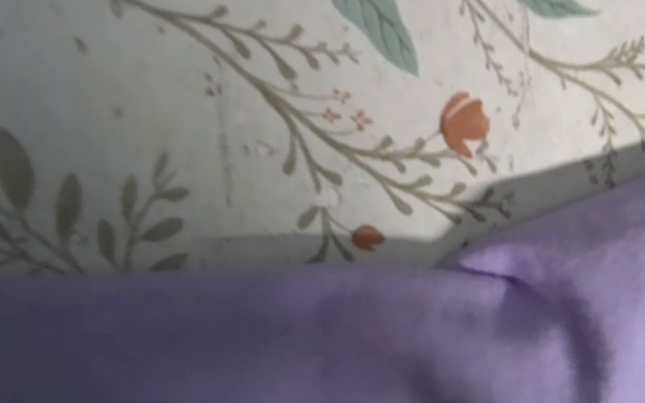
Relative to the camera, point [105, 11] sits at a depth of 10 centimetres.
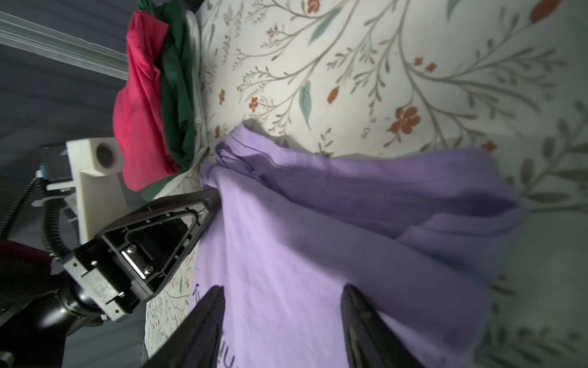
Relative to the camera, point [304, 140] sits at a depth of 15 centimetres.
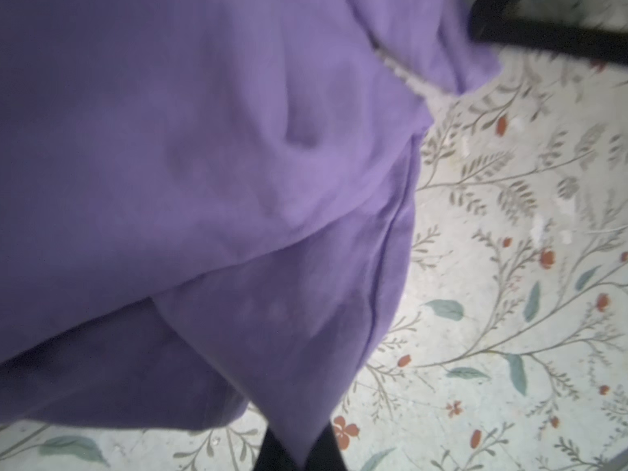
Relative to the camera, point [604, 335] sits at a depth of 19 centimetres.
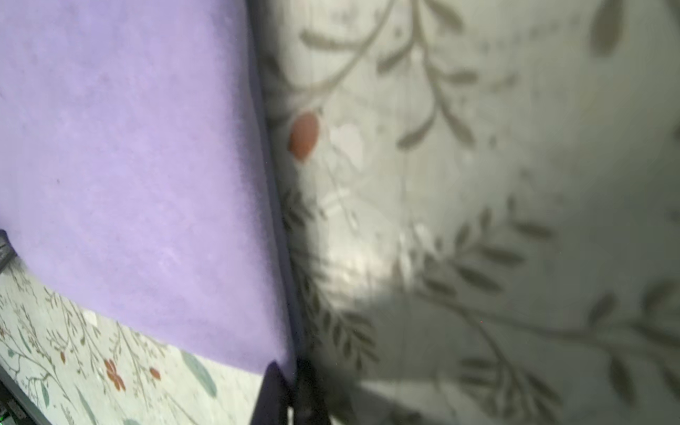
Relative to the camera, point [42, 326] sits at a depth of 22 centimetres.
